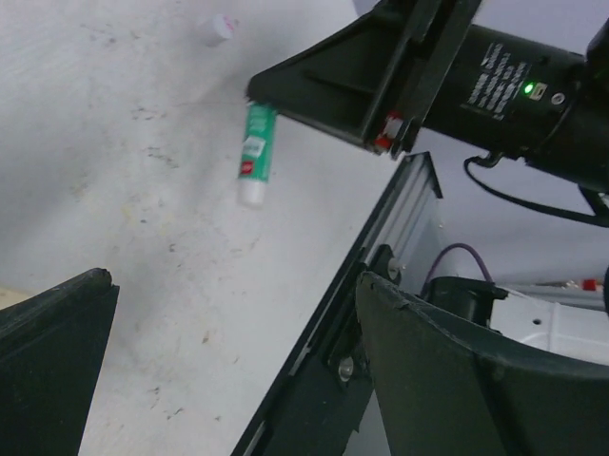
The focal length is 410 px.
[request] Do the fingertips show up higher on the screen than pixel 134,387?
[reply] Yes
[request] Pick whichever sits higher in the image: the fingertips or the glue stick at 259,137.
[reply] The glue stick at 259,137
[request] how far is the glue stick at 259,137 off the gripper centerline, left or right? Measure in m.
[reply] Right by 0.011 meters
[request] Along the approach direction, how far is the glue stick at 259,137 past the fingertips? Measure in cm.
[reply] 11.8 centimeters
